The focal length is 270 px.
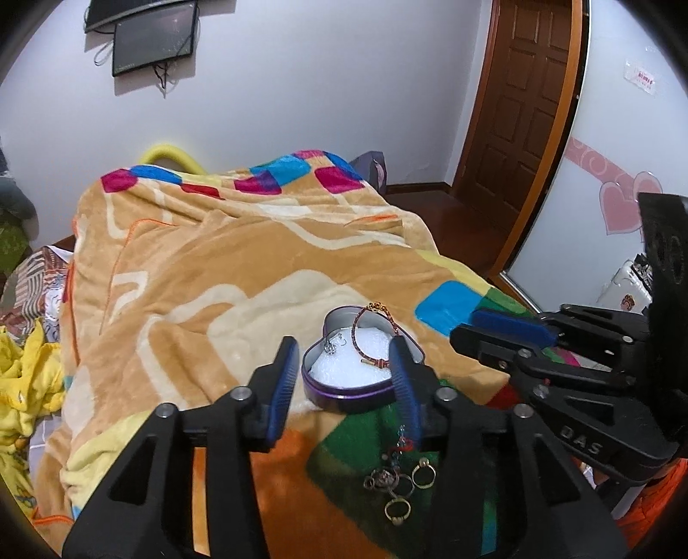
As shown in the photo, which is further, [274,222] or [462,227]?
[462,227]

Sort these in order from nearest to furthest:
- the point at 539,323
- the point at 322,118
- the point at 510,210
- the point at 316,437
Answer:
1. the point at 539,323
2. the point at 316,437
3. the point at 322,118
4. the point at 510,210

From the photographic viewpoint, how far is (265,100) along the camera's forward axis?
3.422 ft

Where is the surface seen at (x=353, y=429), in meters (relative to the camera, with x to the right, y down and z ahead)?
(0.007, 0.121, 0.186)

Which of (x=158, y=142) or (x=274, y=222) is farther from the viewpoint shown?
(x=158, y=142)

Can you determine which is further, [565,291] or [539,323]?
[565,291]

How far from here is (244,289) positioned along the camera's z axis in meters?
0.28

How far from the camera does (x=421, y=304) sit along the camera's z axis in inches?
11.74

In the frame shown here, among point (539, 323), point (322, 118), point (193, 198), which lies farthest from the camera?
point (322, 118)

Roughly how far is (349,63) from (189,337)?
1.48m

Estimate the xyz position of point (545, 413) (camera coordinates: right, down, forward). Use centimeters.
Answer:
(8.0, 5.4, 7.2)

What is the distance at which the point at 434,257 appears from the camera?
37.8cm

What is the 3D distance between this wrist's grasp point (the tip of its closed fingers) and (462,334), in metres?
0.07

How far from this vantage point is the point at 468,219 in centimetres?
178.3

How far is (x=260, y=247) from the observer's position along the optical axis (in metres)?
0.32

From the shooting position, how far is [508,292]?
1126 mm

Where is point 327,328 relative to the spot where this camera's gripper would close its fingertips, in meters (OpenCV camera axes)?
(-0.015, 0.012, 0.108)

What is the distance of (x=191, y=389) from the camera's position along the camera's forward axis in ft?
0.60

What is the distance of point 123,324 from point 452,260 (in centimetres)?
46.1

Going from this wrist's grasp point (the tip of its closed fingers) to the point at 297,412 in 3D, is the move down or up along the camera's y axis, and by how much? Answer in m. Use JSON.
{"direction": "down", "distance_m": 0.073}

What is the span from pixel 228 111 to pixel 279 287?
46.13 inches

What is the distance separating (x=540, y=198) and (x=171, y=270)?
123.4 centimetres

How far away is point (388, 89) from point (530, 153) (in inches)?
39.49

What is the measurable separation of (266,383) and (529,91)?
201.5 centimetres

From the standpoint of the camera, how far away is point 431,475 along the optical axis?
152 millimetres

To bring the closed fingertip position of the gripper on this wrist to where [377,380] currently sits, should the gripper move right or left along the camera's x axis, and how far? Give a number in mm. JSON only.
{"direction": "right", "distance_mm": 26}

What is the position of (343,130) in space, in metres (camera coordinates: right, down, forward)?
(-0.005, -0.847, 1.361)
